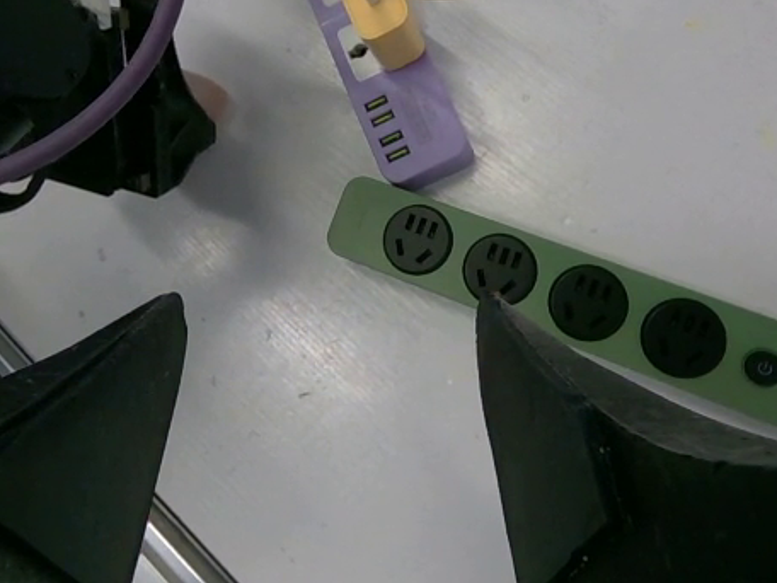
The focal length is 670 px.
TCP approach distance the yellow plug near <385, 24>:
20 cm
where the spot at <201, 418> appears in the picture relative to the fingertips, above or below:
Below
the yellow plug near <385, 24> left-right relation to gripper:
Right
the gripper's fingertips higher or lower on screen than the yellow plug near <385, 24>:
Lower
